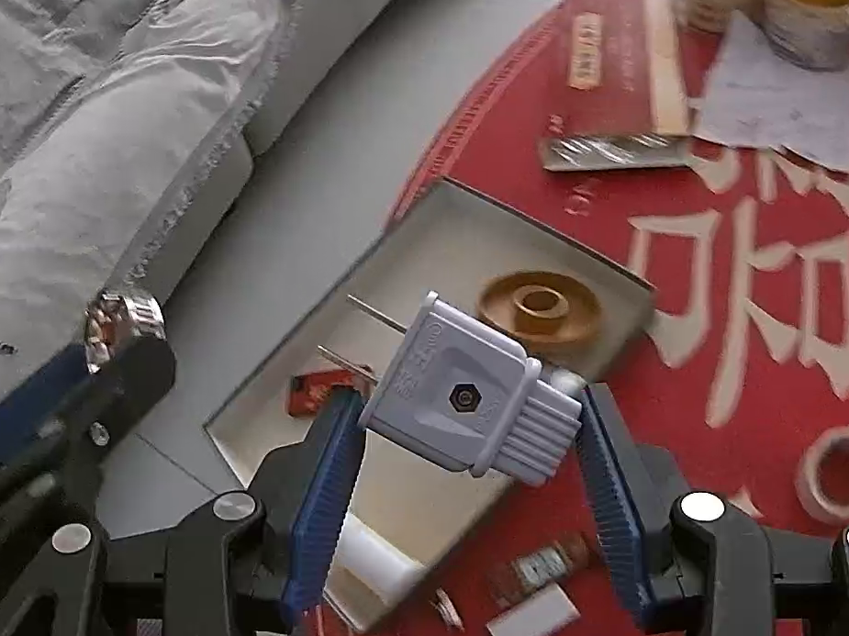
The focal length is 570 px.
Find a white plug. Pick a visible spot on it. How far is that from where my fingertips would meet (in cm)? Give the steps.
Where the fingertips would meet: at (474, 407), depth ~ 12.9 cm
White plug: at (461, 394), depth ~ 11.1 cm
Ahead = object depth - fingertip depth = 11.1 - 12.9 = -1.8 cm
Right of the fingertips ~ -0.3 cm
Down from the fingertips ~ -0.8 cm
Distance = sqrt(ahead**2 + right**2 + down**2) = sqrt((-1.8)**2 + (-0.3)**2 + (-0.8)**2) = 2.0 cm
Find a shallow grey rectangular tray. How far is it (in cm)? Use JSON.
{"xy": [455, 240], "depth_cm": 46.6}
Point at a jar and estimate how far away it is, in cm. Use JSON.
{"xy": [812, 13], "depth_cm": 42.5}
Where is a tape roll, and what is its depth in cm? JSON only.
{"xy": [843, 481], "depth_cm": 27.4}
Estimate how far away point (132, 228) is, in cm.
84.1
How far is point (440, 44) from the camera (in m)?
1.481
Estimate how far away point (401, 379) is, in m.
0.109
